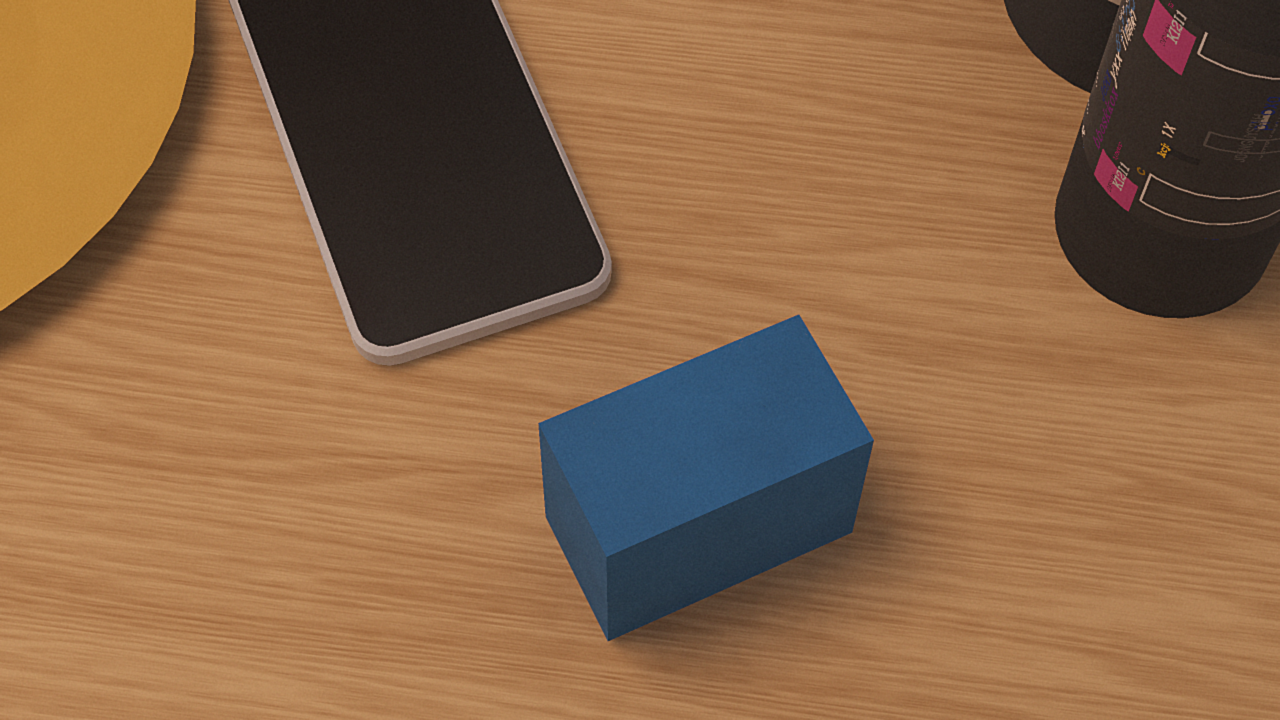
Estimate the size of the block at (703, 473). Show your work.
True size ~ 8.2 cm
Edge pixels: (557, 539), (853, 407)
Size in pixels = sqrt((853 - 557)**2 + (539 - 407)**2) = 324 px
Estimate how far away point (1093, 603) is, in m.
0.522
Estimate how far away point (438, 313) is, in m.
0.552
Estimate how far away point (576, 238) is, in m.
0.563
